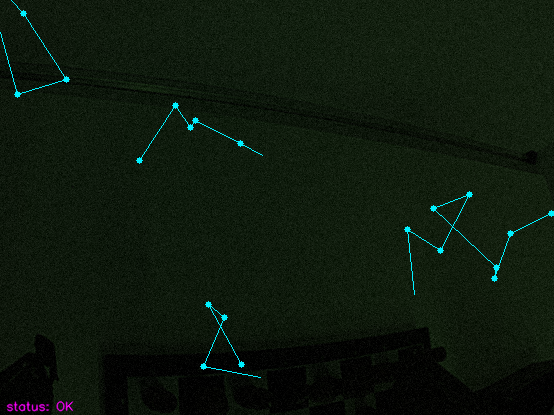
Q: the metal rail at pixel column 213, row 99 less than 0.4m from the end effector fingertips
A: yes
